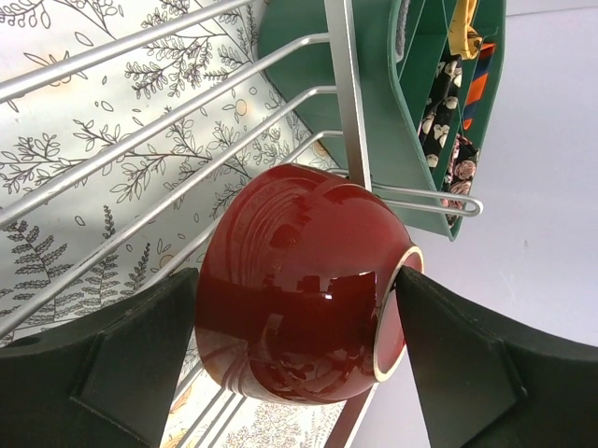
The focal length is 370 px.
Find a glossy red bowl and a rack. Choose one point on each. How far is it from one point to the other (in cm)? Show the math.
Glossy red bowl: pixel (297, 324), depth ≈ 11.5 cm
Rack: pixel (334, 39), depth ≈ 15.2 cm
Offset in the image plane ≈ 11.0 cm
Depth offset = 15.2 - 11.5 = 3.7 cm
Total distance = √(offset in the image plane² + depth offset²) = √(11.0² + 3.7²) = 11.6 cm
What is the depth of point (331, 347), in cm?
11.7
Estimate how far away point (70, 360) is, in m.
0.07
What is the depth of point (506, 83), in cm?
48.8
